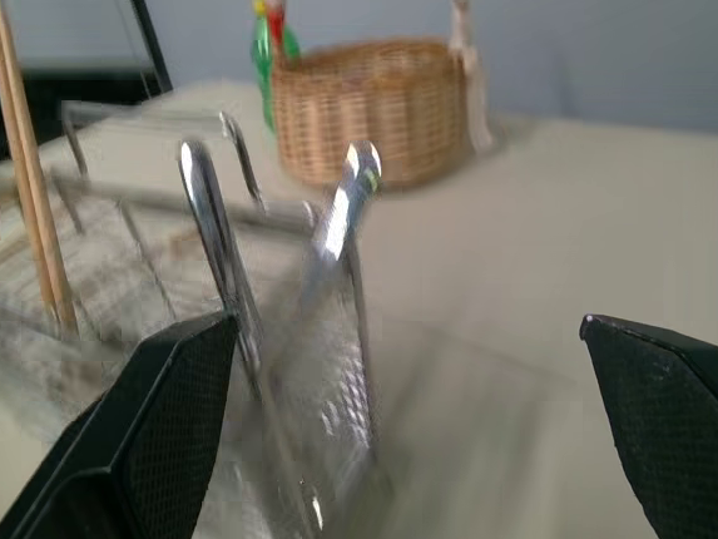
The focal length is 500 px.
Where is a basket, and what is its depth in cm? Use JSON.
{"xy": [394, 93], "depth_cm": 45.0}
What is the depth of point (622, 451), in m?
0.087
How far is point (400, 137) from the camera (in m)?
0.470
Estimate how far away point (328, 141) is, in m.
0.456
